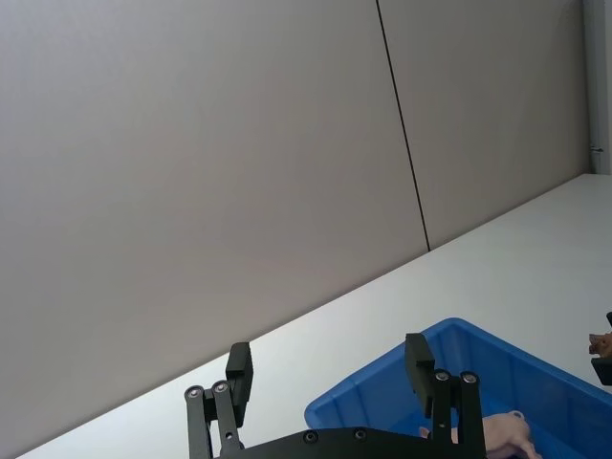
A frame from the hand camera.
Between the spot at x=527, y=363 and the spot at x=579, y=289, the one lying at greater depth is the spot at x=579, y=289.
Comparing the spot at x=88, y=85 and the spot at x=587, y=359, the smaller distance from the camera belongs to the spot at x=587, y=359.
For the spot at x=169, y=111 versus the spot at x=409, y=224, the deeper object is the spot at x=409, y=224.
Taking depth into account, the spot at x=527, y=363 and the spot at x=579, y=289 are 0.243 m apart.
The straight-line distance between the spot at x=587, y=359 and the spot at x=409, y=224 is 0.327 m.
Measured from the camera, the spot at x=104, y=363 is 0.494 m away.
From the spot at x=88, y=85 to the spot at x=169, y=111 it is 0.092 m.
